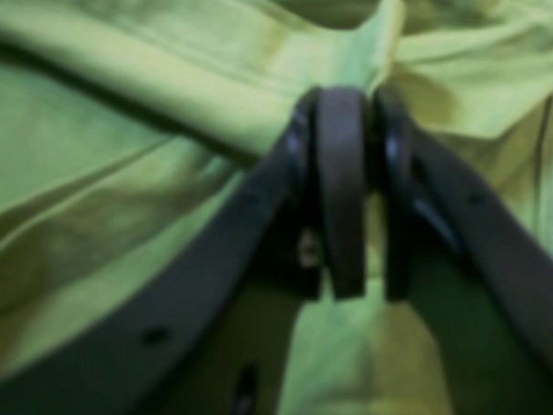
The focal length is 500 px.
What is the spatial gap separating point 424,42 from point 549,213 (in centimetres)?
6.1

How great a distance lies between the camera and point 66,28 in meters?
0.137

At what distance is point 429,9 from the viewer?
0.128 m

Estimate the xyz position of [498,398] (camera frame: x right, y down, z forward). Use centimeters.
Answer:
(3.0, 2.6, 6.5)

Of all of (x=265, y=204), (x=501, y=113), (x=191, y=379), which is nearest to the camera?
(x=191, y=379)

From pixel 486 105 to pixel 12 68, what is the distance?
129 mm

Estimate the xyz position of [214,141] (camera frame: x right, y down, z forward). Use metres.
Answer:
(-0.016, -0.018, 0.138)

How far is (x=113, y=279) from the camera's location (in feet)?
0.470

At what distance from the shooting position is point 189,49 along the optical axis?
0.136m

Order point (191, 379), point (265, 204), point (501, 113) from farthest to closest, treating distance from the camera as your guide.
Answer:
point (501, 113), point (265, 204), point (191, 379)

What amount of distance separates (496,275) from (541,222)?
0.085m

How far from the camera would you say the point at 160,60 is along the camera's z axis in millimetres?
135

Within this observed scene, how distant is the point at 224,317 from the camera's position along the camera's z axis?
0.065 metres

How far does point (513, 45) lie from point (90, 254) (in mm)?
127

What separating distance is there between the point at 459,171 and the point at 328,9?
7.0 cm

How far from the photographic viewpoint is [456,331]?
3.08 inches

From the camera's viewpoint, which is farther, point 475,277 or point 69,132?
point 69,132

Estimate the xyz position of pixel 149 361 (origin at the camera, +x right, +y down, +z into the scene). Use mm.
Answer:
(-13, 16, 58)

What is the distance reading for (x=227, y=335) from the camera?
0.220ft

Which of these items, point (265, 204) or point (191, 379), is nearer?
point (191, 379)

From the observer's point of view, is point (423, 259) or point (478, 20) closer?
point (423, 259)

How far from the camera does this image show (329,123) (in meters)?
0.092
